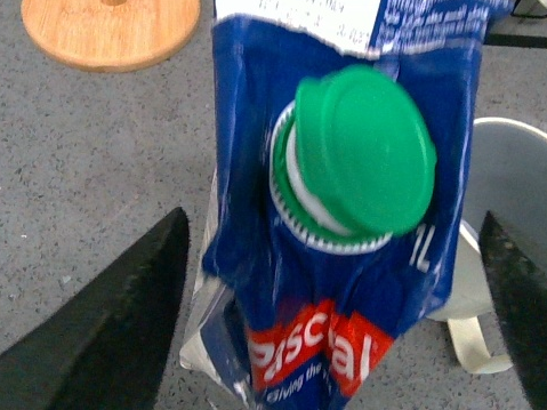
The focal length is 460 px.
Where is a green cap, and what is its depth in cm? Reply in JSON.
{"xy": [365, 153], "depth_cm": 7.3}
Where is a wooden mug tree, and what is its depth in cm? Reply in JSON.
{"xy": [110, 7], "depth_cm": 34.2}
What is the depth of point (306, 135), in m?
0.070
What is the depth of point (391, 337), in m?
0.084
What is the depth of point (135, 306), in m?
0.073
